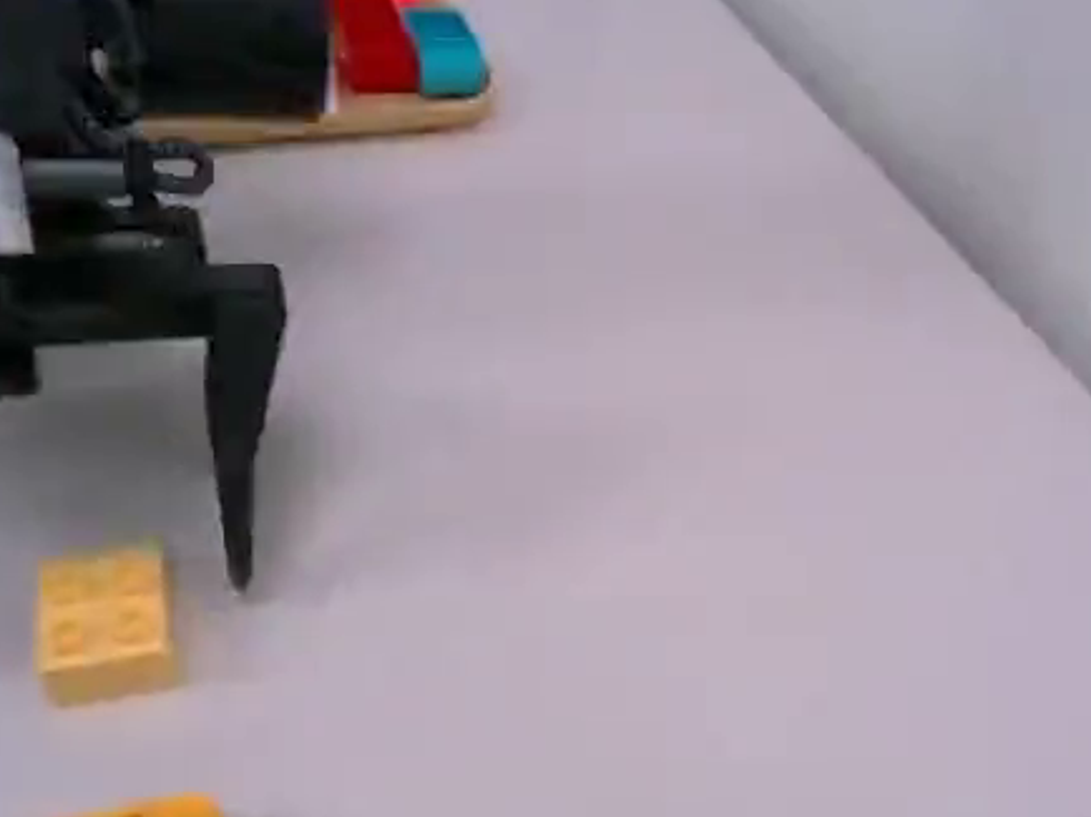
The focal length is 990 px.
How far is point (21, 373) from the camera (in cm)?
26.9
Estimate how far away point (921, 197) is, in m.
0.522
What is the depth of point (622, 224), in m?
0.445
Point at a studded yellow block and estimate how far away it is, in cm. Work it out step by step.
Pixel: (109, 647)
Edges: (91, 556), (113, 697)
Apparent size = sqrt((113 - 91)^2 + (697 - 556)^2) = 143 px
Physical size ≈ 3.9 cm
Depth = focal length * physical size / apparent size = 990 * 3.9 / 143 = 27.0 cm
